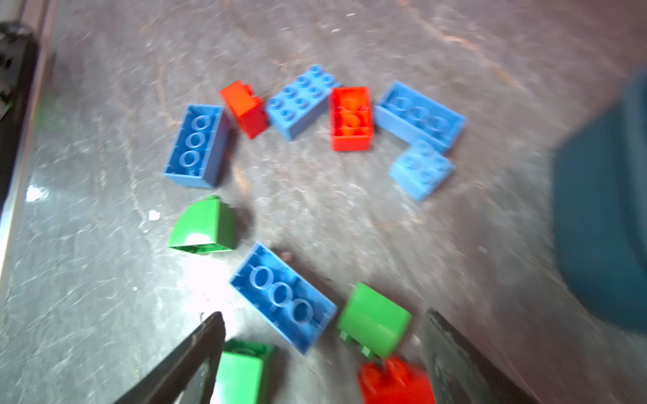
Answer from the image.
Can u tell how long the blue brick at pixel (283, 297) is
Reply in plain English.
Estimated 6.5 centimetres.

Range to the green brick at pixel (372, 320)? Reply in plain English.
13.3 centimetres or so.

Can you tell me which is farther away, the red brick at pixel (395, 381) or the blue brick at pixel (283, 297)? Reply in plain English.
The blue brick, by depth.

